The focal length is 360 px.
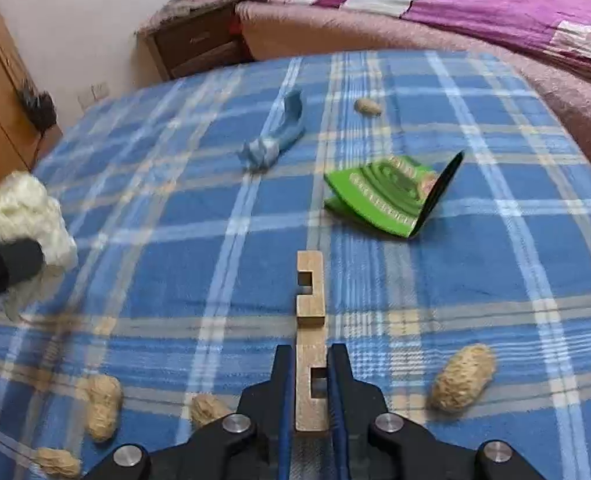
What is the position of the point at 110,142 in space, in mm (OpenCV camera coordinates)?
(-204, -110, 346)

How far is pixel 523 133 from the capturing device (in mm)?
216

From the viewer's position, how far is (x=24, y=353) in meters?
0.173

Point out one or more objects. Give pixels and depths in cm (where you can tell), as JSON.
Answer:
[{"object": "bed", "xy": [511, 1]}, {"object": "notched wooden block", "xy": [312, 299], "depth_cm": 13.6}, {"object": "green folded wrapper", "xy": [391, 199], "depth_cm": 18.3}, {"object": "blue plaid tablecloth", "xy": [511, 268], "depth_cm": 14.7}]

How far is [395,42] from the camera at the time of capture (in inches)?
30.60

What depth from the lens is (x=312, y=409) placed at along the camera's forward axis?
0.108 meters

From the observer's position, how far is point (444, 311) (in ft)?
0.462

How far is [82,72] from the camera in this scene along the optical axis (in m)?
1.513

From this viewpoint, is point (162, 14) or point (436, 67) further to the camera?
point (162, 14)

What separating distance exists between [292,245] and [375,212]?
0.045 meters

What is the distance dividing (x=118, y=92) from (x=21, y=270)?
197.7 cm

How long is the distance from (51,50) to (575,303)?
6.986 ft

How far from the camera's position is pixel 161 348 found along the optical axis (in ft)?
0.517

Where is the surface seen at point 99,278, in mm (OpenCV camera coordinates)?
(-125, 22, 201)

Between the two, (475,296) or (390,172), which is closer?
(475,296)

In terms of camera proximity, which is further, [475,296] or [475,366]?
[475,296]

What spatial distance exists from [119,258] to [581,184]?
0.300 metres

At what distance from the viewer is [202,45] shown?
148.0 cm
